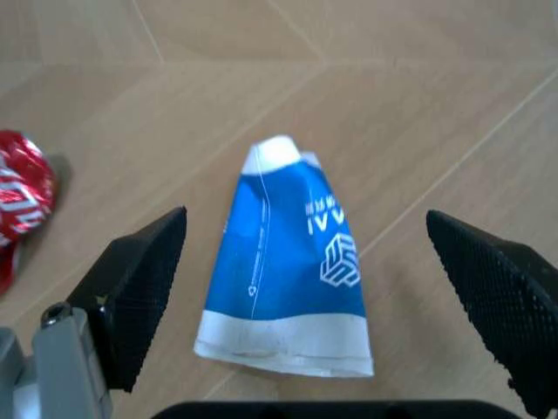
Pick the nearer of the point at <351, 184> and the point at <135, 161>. the point at <351, 184>
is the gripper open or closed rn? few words open, fingers apart
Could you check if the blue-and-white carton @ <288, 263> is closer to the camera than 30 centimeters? yes
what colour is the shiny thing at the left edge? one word red
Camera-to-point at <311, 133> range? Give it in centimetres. 24.9 centimeters
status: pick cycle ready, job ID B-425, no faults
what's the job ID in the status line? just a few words B-425
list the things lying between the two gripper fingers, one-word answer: packet
